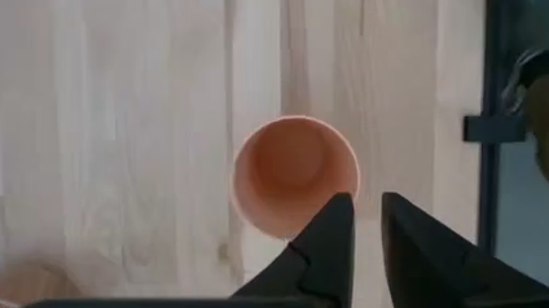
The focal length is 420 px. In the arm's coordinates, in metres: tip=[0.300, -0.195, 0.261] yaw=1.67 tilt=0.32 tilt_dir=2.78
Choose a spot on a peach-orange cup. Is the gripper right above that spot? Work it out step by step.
Peach-orange cup: at (295, 162)
Spot straight below the gripper: (298, 144)
Gap right in the image ≈ -0.003 m
Gap up in the image ≈ -0.016 m
Image right, in the arm's axes = (cos(yaw), sin(yaw)) = (cos(1.67), sin(1.67)) = (-0.099, 0.995)
Image up, in the arm's axes = (-sin(yaw), cos(yaw)) = (-0.995, -0.099)
Move = gap right × image right + gap up × image up = -0.003 × (-0.099, 0.995) + (-0.016) × (-0.995, -0.099) = (0.016, -0.001) m
New position = tip + move = (0.300, -0.195) + (0.016, -0.001) = (0.316, -0.196) m
Length of the move = √(0.016² + (-0.001)²) = 0.016 m
Lined up (within 0.02 m)? 0.016 < 0.02, so yes
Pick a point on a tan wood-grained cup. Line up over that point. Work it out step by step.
Tan wood-grained cup: at (29, 284)
Spot straight below the gripper: (298, 144)
Gap right in the image ≈ -0.211 m
Gap up in the image ≈ -0.104 m
Image right, in the arm's axes = (cos(yaw), sin(yaw)) = (cos(1.67), sin(1.67)) = (-0.099, 0.995)
Image up, in the arm's axes = (-sin(yaw), cos(yaw)) = (-0.995, -0.099)
Move = gap right × image right + gap up × image up = -0.211 × (-0.099, 0.995) + (-0.104) × (-0.995, -0.099) = (0.124, -0.200) m
New position = tip + move = (0.300, -0.195) + (0.124, -0.200) = (0.424, -0.395) m
Length of the move = √(0.124² + (-0.200)²) = 0.235 m
Lined up before the move (within 0.02 m)? 0.235 ≥ 0.02, so no
